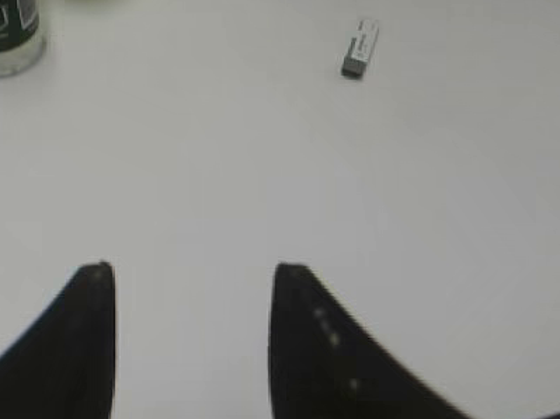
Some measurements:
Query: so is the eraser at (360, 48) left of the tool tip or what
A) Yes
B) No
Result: B
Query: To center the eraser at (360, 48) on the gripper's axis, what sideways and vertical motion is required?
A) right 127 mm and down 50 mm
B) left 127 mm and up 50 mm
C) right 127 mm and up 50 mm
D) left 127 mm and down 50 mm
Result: A
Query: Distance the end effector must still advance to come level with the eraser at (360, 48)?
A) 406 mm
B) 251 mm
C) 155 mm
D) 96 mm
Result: A
